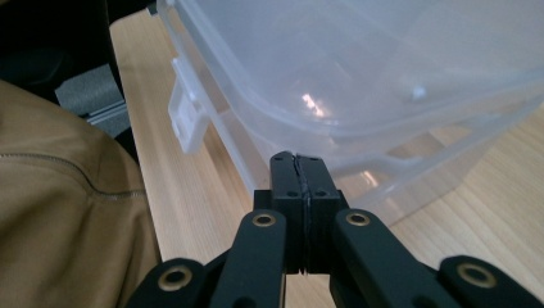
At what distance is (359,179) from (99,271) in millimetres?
253

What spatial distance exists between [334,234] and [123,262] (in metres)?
0.27

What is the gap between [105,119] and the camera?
4.412ft

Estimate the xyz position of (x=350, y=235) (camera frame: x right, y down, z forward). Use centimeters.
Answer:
(1.8, 1.9, 6.4)

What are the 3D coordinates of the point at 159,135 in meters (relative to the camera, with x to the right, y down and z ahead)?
(-0.133, -0.022, 0.331)

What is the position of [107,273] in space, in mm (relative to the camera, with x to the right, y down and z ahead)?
(-151, 110, 255)

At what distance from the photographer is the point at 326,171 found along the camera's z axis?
94 mm

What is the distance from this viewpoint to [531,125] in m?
0.26

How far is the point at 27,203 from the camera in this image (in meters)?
0.22

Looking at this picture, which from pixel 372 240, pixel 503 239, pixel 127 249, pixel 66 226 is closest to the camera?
pixel 372 240

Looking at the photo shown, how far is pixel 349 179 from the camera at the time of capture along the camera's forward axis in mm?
256

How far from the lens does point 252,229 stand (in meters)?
0.07

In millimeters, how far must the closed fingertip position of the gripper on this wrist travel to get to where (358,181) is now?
160

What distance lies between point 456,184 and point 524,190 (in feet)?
0.17

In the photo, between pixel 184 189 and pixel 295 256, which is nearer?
pixel 295 256

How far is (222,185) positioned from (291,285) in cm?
11.3

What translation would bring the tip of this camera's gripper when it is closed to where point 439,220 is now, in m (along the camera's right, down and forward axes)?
(0.126, 0.046, 0.110)

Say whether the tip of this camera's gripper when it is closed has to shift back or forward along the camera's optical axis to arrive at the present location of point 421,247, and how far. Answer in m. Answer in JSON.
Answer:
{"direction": "forward", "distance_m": 0.101}

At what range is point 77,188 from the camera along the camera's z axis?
10.56 inches

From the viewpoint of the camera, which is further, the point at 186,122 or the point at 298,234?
the point at 186,122

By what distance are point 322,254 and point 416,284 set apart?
0.03m

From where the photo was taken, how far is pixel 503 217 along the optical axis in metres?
0.22

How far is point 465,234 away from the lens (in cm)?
21.4

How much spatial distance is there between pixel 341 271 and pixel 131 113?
363 mm

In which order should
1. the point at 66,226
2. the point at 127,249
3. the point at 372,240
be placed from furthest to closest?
1. the point at 127,249
2. the point at 66,226
3. the point at 372,240

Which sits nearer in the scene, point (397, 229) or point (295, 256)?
point (295, 256)

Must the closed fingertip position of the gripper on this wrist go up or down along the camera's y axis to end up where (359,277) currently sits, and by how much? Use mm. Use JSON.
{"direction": "down", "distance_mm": 19}
